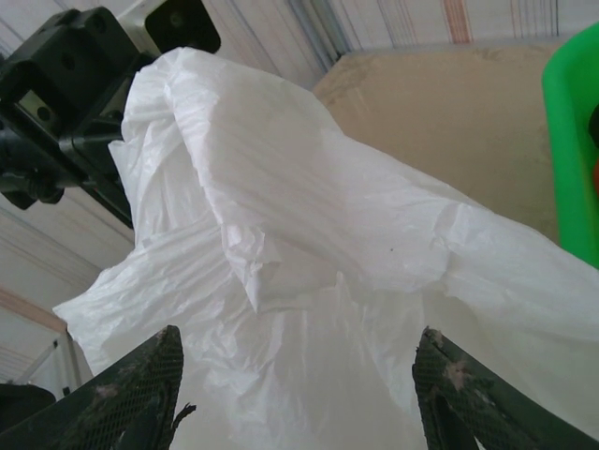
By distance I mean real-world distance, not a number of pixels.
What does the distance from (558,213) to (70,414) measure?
267 millimetres

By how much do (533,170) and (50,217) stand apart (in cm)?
69.5

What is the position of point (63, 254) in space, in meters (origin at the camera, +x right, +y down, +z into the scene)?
(-0.408, 0.055, 0.637)

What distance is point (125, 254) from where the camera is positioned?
2.288 feet

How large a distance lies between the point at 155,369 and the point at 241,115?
7.6 cm

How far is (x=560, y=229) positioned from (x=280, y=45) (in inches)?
26.50

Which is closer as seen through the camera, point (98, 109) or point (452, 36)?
point (98, 109)

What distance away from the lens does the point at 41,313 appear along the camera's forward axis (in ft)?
2.12

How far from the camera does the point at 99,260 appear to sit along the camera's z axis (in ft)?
2.21

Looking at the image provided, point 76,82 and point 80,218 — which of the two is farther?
point 80,218

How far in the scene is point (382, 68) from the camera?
0.65 meters

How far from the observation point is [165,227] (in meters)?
0.14

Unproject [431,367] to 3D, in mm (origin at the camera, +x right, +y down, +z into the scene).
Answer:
(30, 32, 82)

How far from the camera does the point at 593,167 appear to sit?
284 mm

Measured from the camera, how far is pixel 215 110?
4.31 inches

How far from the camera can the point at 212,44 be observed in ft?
0.74

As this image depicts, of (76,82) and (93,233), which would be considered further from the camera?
(93,233)

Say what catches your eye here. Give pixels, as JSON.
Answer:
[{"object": "bag", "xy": [281, 187]}]
